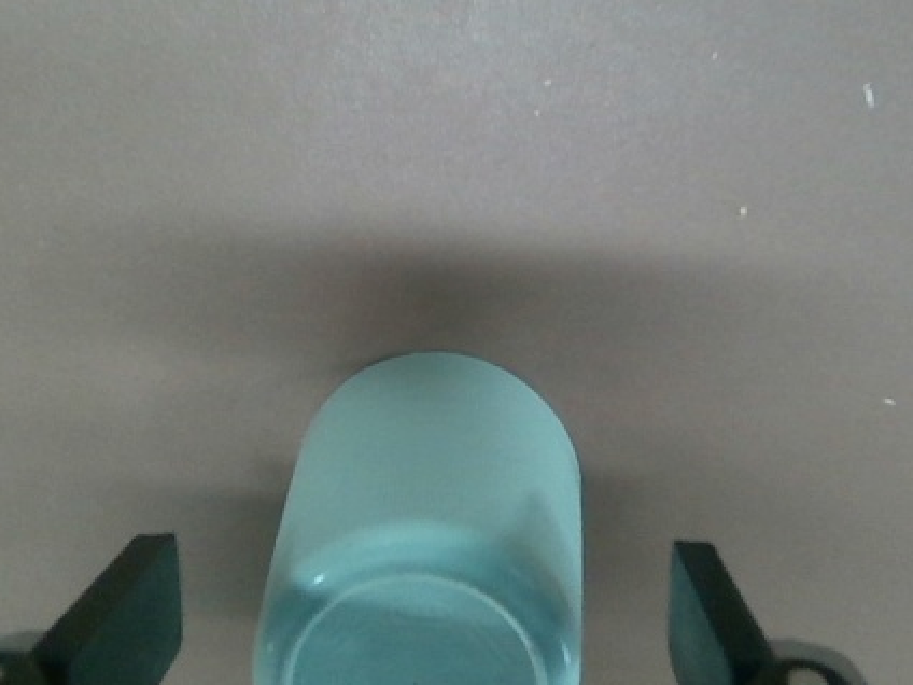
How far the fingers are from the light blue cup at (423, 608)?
0.029m, roughly.
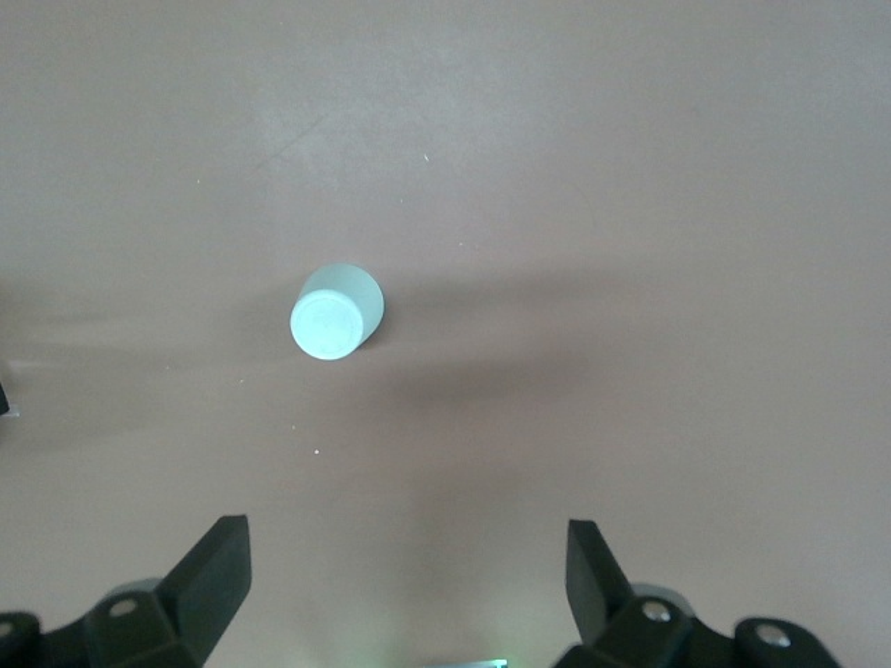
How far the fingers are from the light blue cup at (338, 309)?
0.271m, roughly.
